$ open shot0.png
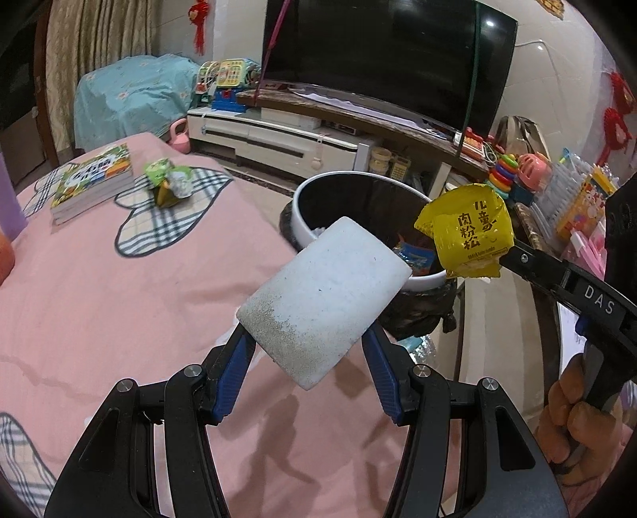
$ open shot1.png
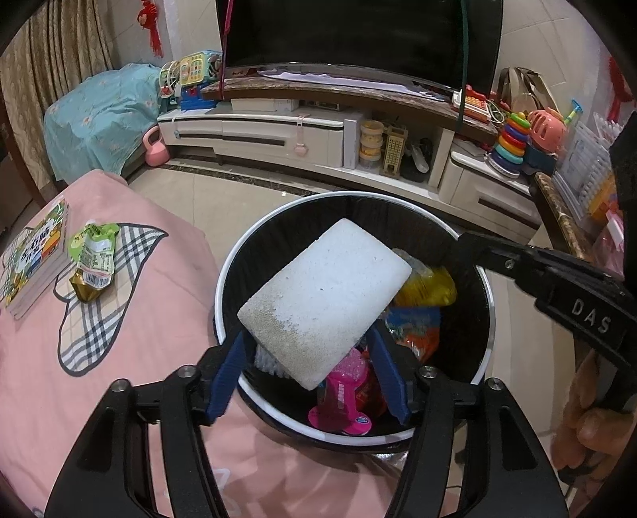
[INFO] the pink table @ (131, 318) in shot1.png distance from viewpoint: 173 millimeters
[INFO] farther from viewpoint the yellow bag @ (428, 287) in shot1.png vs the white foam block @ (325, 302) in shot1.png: the yellow bag
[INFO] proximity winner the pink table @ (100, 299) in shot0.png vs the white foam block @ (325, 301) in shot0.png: the white foam block
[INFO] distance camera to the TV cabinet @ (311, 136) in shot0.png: 1021 millimeters
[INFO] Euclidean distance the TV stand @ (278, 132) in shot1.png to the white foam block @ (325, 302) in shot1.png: 997 millimeters
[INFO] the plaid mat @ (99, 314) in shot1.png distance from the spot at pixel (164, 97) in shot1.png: 1536 millimeters
